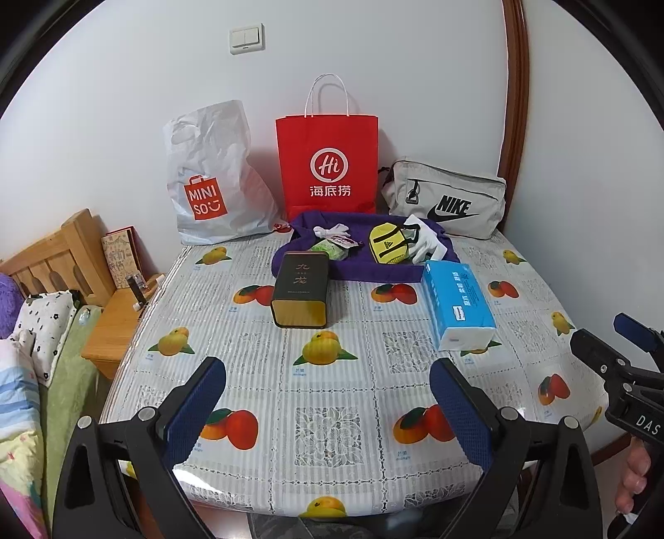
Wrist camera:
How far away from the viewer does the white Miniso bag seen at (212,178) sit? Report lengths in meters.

0.448

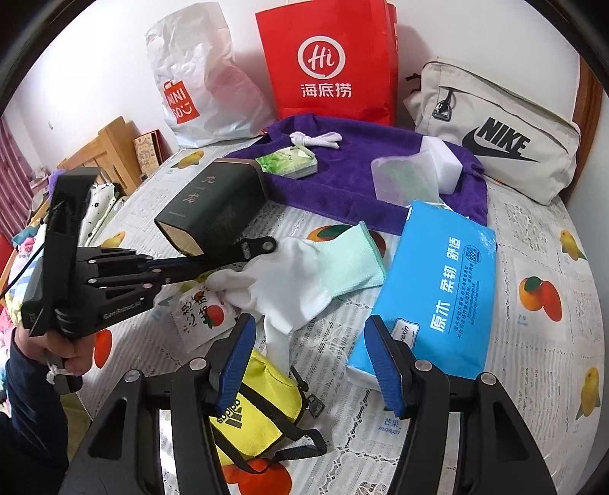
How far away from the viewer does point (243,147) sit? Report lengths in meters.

0.419

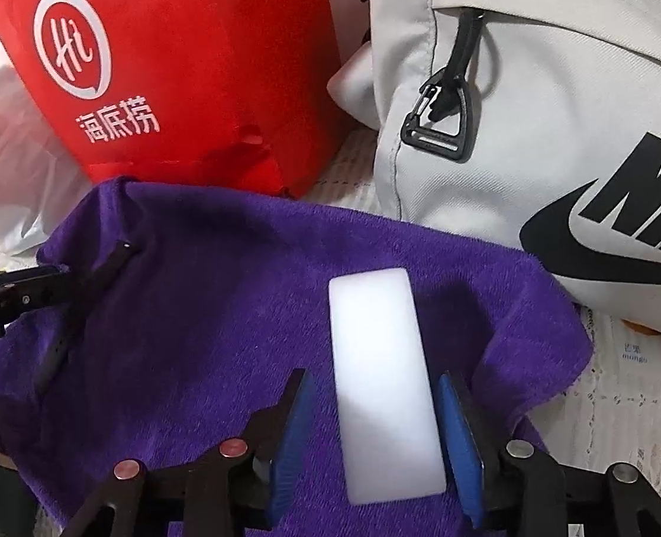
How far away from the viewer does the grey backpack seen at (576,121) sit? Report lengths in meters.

0.100

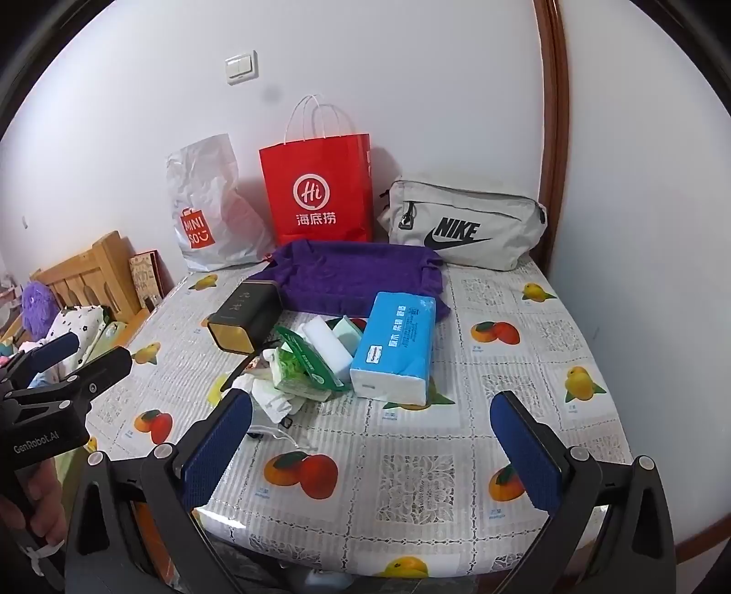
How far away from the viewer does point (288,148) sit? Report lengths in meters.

0.516

